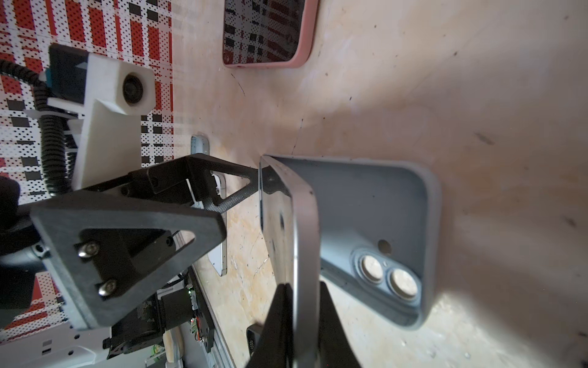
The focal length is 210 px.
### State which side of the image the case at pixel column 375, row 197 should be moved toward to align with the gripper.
left

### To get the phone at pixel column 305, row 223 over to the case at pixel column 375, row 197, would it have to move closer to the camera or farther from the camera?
farther

